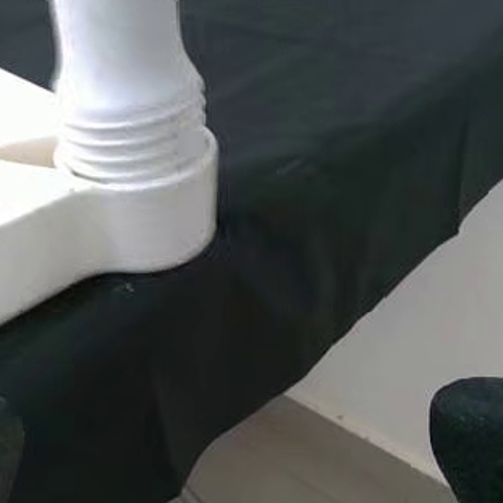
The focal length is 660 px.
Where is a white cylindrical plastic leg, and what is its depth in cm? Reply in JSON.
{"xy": [130, 86], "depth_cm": 21.4}
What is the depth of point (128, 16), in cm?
20.4
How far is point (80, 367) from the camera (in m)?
0.242
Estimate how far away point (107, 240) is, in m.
0.238
